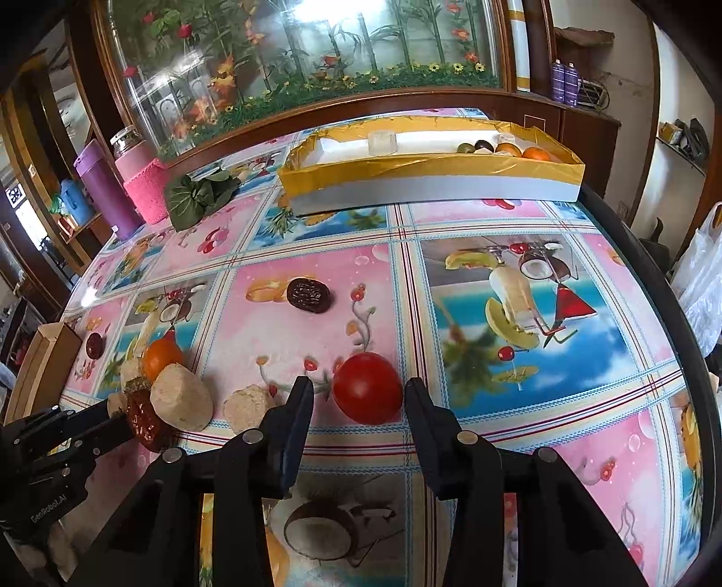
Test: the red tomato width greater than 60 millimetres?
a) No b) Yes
a)
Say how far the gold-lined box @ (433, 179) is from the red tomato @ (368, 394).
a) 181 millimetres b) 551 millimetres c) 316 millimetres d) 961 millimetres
a)
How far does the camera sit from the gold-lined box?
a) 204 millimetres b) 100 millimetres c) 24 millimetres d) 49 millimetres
a)
